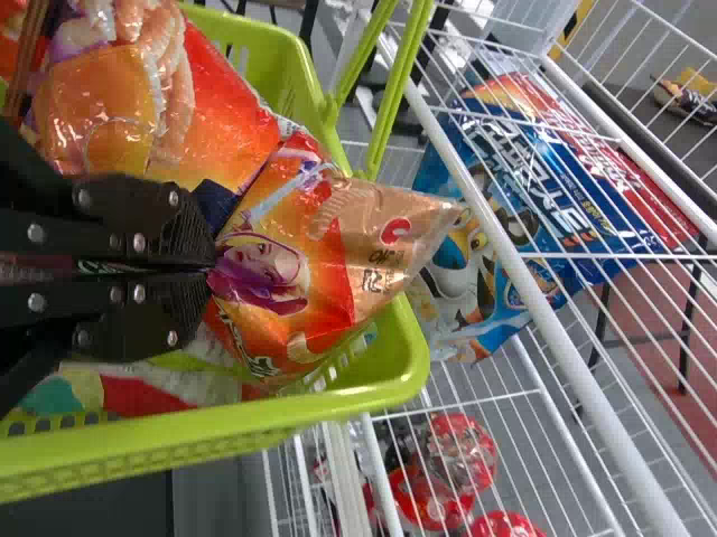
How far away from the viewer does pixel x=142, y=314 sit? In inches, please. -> I'd say 5.0 inches.
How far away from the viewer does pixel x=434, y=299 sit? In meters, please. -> It's roughly 0.508 meters from the lens.
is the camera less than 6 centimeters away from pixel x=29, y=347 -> no
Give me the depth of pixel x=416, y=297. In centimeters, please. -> I'd say 53.2 centimeters.
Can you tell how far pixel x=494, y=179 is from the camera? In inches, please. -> That's 18.2 inches.
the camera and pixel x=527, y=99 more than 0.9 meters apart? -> no
